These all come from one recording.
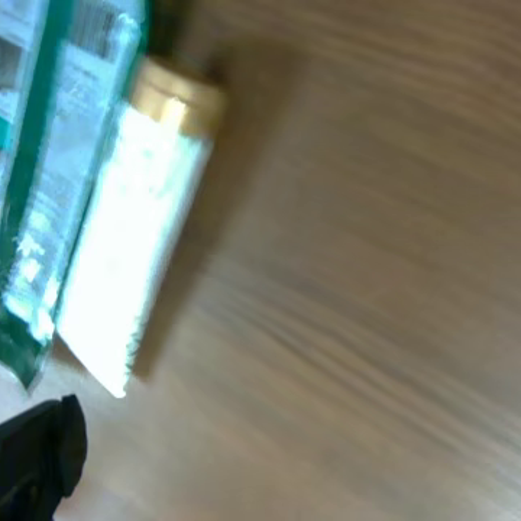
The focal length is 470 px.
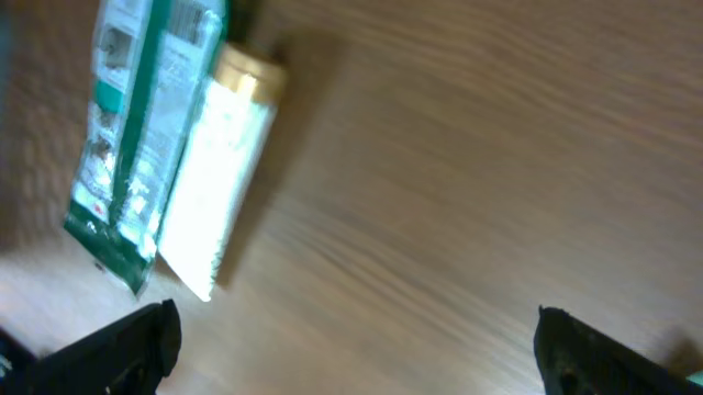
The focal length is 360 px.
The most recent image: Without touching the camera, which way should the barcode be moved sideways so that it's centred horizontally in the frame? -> Right
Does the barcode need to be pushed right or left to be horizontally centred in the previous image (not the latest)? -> Right
